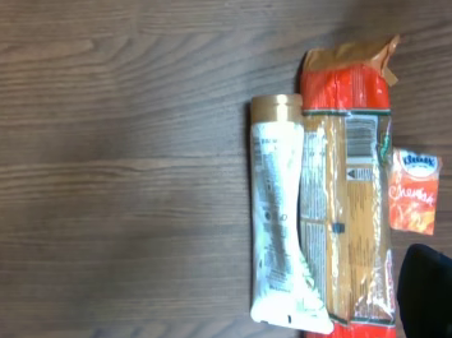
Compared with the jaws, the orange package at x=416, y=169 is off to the right.
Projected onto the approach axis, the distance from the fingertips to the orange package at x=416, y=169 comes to 25 centimeters.
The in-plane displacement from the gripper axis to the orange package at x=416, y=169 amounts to 22 centimeters right and 13 centimeters down.
